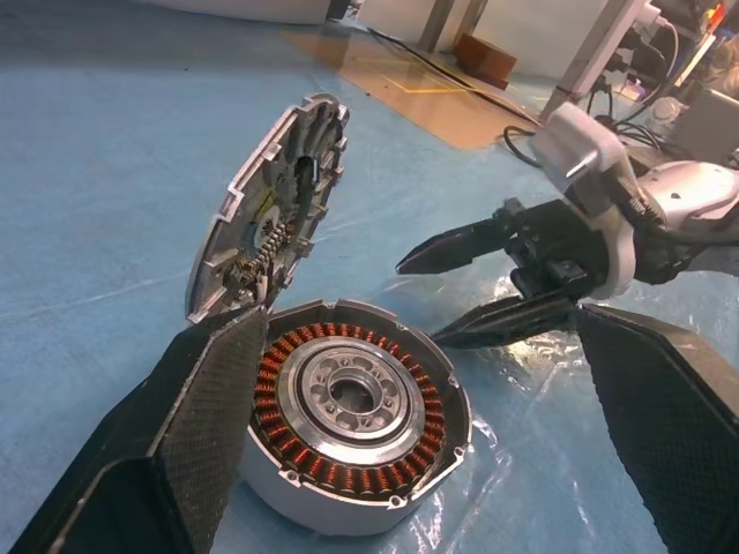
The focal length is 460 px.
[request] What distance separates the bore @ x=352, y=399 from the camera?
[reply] 175 millimetres
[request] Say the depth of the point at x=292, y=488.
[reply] 139 millimetres
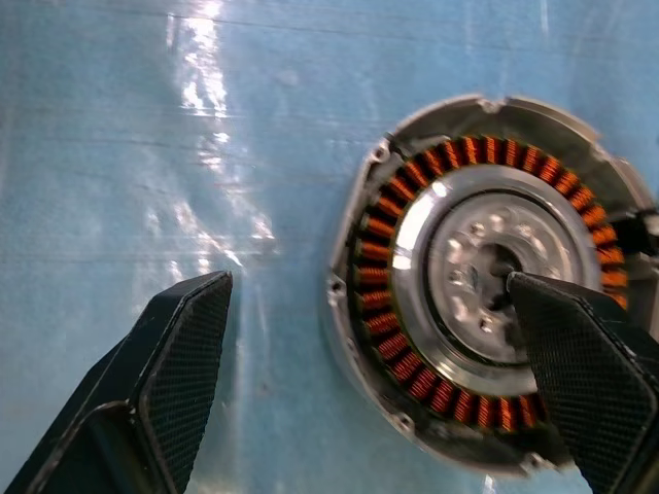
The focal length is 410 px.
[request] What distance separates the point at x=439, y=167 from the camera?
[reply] 108 millimetres
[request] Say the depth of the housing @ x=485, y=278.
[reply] 107 millimetres
